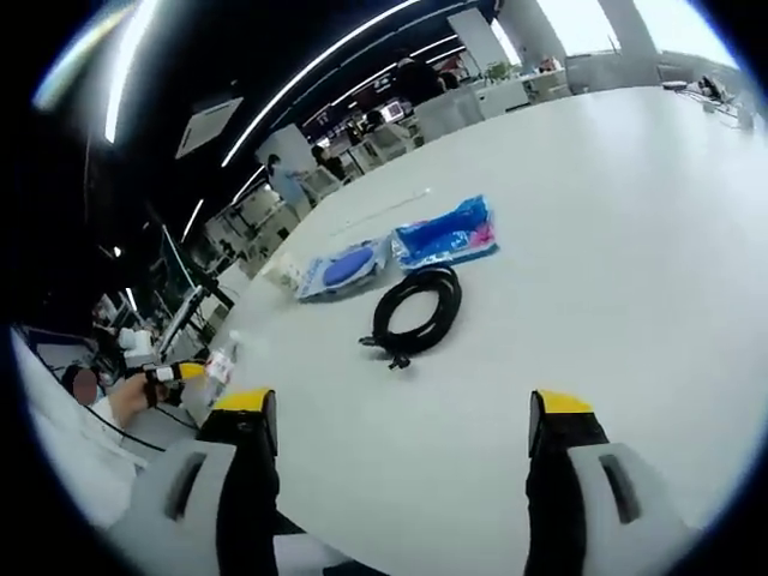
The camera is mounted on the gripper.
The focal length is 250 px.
Which way the bottle moves to reach the blue packets, left or right in the image: right.
Vertical direction in the photo, the bottle to the blue packets: up.
